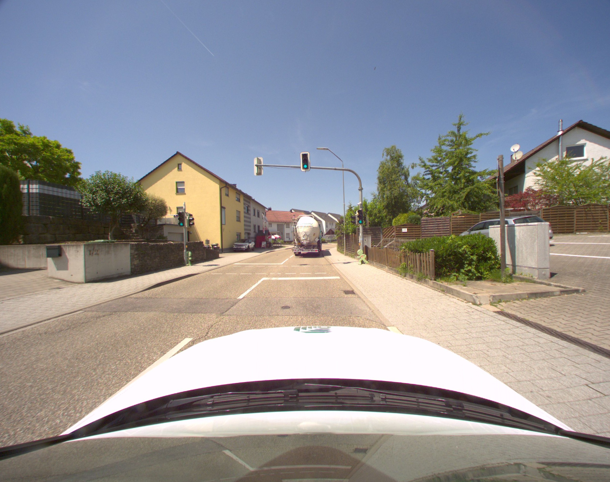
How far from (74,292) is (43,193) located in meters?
8.77

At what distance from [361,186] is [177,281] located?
401 inches

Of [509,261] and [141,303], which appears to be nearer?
[141,303]

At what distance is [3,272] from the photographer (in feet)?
28.0

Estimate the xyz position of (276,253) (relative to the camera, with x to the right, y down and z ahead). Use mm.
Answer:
(-3983, 1607, 27818)

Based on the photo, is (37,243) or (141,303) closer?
(141,303)

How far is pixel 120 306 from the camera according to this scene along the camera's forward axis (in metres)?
5.54

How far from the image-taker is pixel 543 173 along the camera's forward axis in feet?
53.4

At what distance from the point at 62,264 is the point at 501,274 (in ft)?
43.3

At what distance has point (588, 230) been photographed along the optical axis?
14.3m

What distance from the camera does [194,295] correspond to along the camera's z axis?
6.54m

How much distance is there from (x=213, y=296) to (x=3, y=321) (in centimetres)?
373

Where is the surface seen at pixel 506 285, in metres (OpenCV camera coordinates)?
(4.57, 1.04, 5.29)

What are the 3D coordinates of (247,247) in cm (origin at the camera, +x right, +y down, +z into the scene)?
(-724, 85, 2684)

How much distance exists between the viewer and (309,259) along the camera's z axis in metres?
18.5

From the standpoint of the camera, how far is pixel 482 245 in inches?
255

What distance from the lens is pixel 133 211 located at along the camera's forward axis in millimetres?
12114

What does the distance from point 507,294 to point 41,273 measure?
552 inches

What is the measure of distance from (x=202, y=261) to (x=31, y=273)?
327 inches

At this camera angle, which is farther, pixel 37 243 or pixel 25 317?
pixel 37 243

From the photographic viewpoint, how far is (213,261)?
15894mm

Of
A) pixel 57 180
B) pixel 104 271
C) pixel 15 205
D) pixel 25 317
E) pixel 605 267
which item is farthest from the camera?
pixel 57 180

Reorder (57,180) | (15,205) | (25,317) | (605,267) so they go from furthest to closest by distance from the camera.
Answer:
(57,180)
(15,205)
(605,267)
(25,317)
